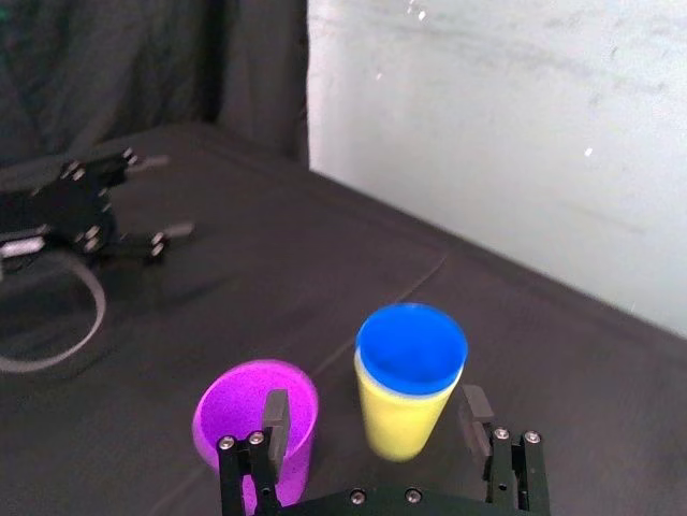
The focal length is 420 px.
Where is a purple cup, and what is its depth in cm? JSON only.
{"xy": [230, 409], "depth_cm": 25.3}
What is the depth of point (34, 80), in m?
0.614
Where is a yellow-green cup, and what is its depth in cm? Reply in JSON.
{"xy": [411, 348], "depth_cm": 28.7}
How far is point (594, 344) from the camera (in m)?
0.373
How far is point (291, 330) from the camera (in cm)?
38.2
